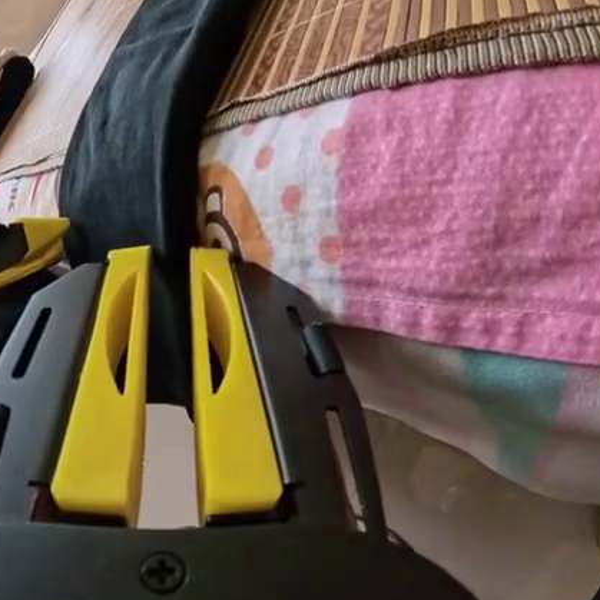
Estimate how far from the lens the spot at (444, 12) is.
I'd say 10.1 cm.
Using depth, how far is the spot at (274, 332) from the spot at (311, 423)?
They're about 2.4 cm apart.
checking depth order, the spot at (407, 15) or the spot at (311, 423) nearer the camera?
The spot at (311, 423) is closest.
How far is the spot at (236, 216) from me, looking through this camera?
Maybe 14.0 cm.
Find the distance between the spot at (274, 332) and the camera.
I'd estimate 9.3 cm.
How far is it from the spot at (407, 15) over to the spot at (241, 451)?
Best guess: 13.0 cm.
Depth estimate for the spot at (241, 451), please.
It's 6.9 cm away.
